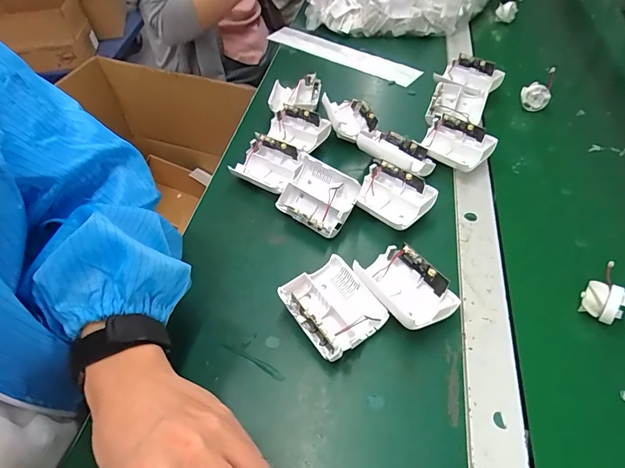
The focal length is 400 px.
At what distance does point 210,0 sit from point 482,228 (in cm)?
77.7

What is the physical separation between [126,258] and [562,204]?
0.449 metres

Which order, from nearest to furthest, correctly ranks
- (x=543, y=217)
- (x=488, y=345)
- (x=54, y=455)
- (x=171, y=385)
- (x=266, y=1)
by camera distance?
1. (x=171, y=385)
2. (x=54, y=455)
3. (x=488, y=345)
4. (x=543, y=217)
5. (x=266, y=1)

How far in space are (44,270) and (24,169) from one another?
0.235ft

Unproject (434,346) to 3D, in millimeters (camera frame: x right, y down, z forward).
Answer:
(106, 98, 347)

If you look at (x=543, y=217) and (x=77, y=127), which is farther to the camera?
(x=543, y=217)

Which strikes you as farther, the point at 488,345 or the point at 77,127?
the point at 488,345

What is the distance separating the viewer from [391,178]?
1.523ft

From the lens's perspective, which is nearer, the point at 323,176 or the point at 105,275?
the point at 105,275

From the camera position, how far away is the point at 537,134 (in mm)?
564

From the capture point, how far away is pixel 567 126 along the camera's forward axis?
0.545 meters

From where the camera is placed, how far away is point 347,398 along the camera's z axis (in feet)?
1.066

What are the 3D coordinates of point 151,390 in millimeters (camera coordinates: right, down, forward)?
(-101, 98, 250)

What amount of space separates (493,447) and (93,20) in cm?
240.2

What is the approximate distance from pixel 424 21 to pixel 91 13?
75.62 inches

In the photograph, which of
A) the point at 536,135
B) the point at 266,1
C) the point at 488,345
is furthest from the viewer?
the point at 266,1

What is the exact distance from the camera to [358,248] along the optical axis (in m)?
0.442

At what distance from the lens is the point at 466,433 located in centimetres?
30.5

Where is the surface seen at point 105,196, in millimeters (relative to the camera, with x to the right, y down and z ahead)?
(-168, -30, 322)

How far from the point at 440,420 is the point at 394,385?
1.66 inches

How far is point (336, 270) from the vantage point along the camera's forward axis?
0.381 m

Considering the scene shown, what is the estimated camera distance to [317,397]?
0.325 meters

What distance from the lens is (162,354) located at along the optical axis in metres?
0.279
